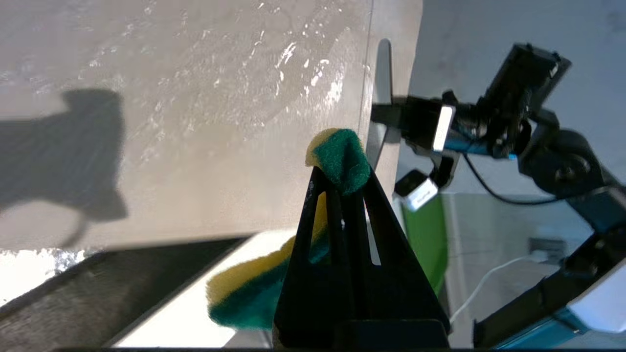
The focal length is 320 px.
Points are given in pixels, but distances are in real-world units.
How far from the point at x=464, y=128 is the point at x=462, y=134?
0.007 m
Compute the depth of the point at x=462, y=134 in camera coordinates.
0.352 m
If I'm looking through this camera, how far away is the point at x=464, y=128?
0.351 m
